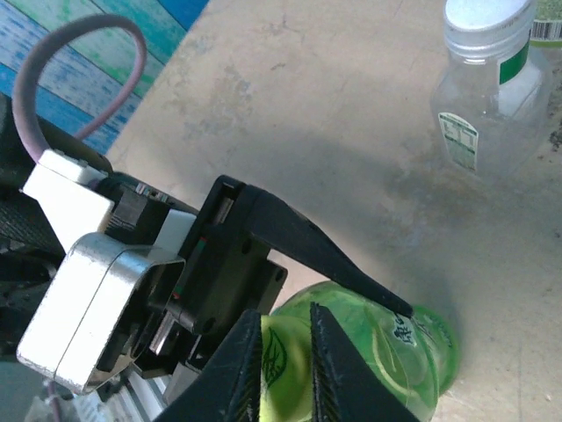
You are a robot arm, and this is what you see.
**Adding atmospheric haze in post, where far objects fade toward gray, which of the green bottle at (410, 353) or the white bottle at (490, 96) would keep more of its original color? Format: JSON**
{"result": "the green bottle"}

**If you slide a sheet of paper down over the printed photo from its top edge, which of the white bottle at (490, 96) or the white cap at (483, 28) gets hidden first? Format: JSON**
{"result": "the white cap"}

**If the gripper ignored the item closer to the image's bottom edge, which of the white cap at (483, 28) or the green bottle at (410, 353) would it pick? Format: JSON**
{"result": "the white cap"}

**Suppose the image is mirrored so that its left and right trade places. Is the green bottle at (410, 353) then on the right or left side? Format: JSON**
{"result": "left"}

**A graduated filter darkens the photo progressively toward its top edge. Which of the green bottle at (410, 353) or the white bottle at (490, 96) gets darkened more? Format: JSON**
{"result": "the white bottle"}

